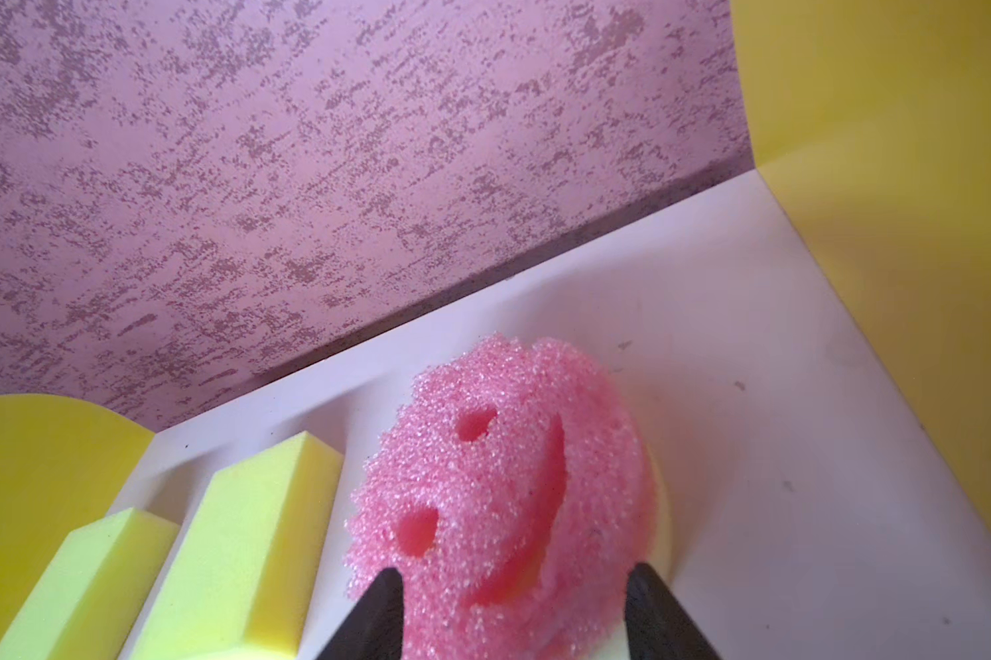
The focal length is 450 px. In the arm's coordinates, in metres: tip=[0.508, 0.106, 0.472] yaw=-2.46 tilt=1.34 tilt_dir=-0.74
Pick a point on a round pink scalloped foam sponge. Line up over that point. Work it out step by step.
Round pink scalloped foam sponge: pixel (499, 487)
Spot straight below the gripper: (542, 619)
Offset right in the picture ≈ -0.007 m
Offset up in the picture ≈ 0.031 m
Picture right, in the arm's axes = (cos(yaw), sin(yaw)) = (cos(-2.46), sin(-2.46)) = (-0.777, -0.630)
Picture up, in the arm's axes = (-sin(yaw), cos(yaw)) = (0.630, -0.777)
Move = offset right × picture right + offset up × picture up = -0.007 × (-0.777, -0.630) + 0.031 × (0.630, -0.777) = (0.025, -0.020) m
Target = tip + move = (0.508, 0.106) + (0.025, -0.020) = (0.533, 0.086) m
Distance to move = √(0.025² + (-0.020)²) = 0.032 m
Lined up already (within 0.02 m)? 0.032 ≥ 0.02, so no
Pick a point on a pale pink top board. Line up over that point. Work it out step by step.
Pale pink top board: pixel (741, 433)
Spot straight below the gripper: (542, 619)
Offset right in the picture ≈ 0.057 m
Offset up in the picture ≈ 0.048 m
Picture right, in the arm's axes = (cos(yaw), sin(yaw)) = (cos(-2.46), sin(-2.46)) = (-0.777, -0.630)
Picture up, in the arm's axes = (-sin(yaw), cos(yaw)) = (0.630, -0.777)
Move = offset right × picture right + offset up × picture up = 0.057 × (-0.777, -0.630) + 0.048 × (0.630, -0.777) = (-0.014, -0.073) m
Target = tip + move = (0.508, 0.106) + (-0.014, -0.073) = (0.494, 0.033) m
Distance to move = √((-0.014)² + (-0.073)²) = 0.074 m
Lined up already (within 0.02 m)? 0.074 ≥ 0.02, so no
